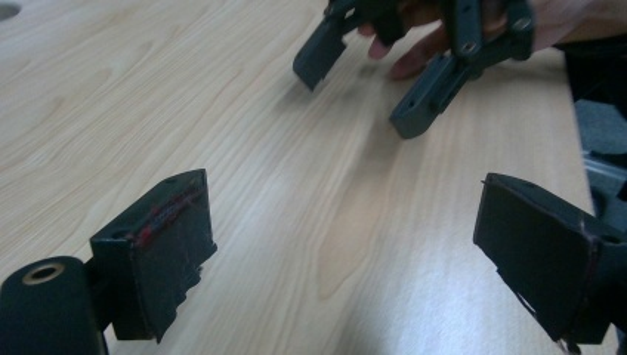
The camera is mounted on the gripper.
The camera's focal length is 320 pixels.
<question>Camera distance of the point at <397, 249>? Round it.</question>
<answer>Around 0.16 meters.</answer>
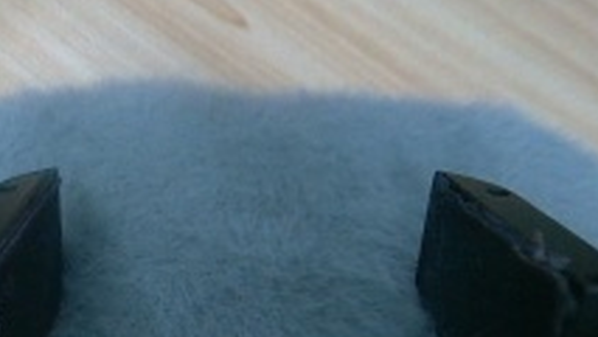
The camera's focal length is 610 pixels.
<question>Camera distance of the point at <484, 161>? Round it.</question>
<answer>Around 0.14 meters.</answer>
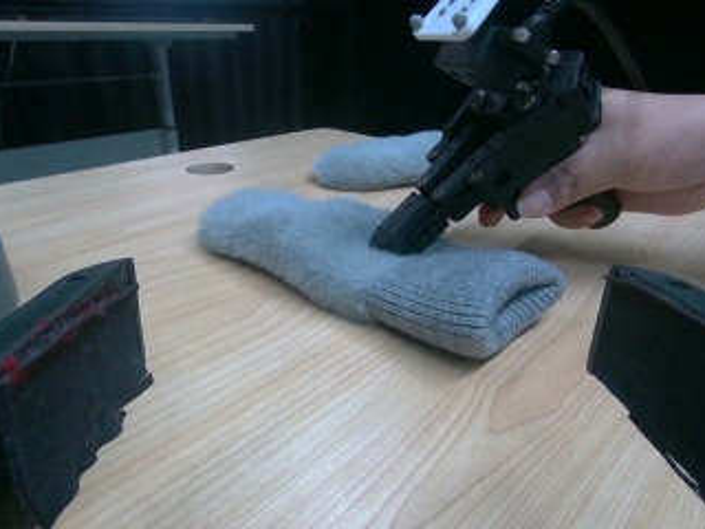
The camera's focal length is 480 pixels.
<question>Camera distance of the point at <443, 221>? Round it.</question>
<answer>Around 0.27 meters.</answer>
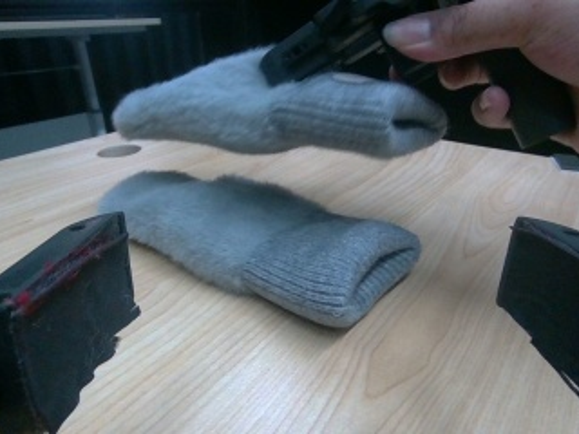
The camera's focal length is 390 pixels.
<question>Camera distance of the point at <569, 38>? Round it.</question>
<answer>Around 0.14 meters.</answer>
